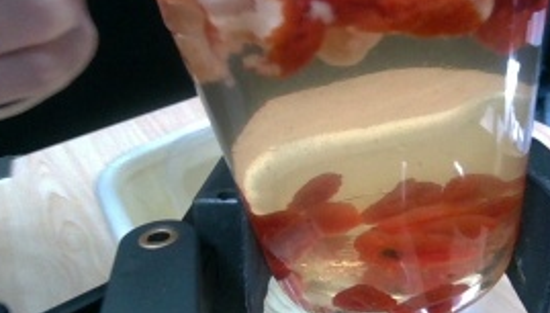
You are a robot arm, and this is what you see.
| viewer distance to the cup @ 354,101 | 62 mm |
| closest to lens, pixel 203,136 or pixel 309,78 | pixel 309,78 |
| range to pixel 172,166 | 269 mm |
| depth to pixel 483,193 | 70 mm |
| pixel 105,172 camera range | 242 mm |
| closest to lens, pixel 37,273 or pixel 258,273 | pixel 258,273 |
